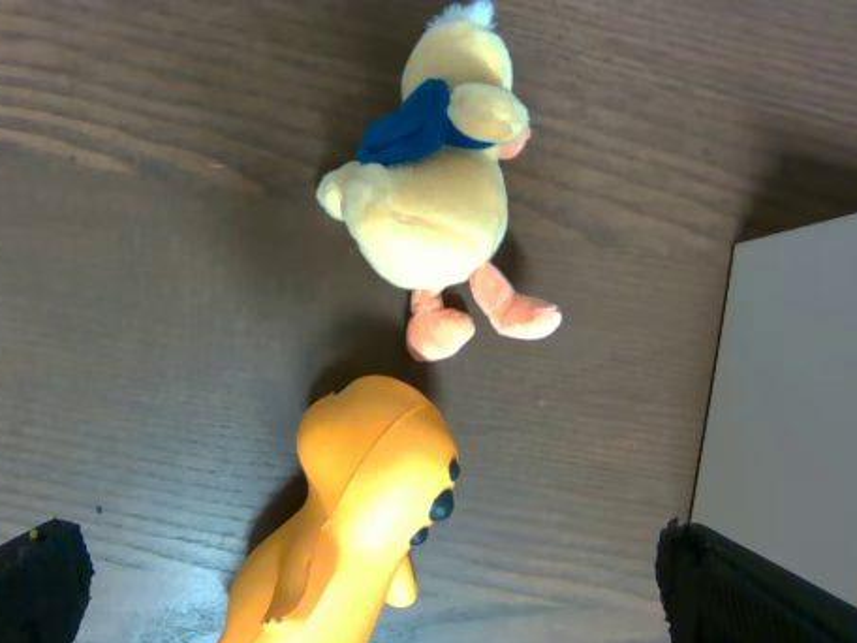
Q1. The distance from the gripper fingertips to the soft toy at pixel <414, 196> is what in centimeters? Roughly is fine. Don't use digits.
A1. Seventeen centimetres.

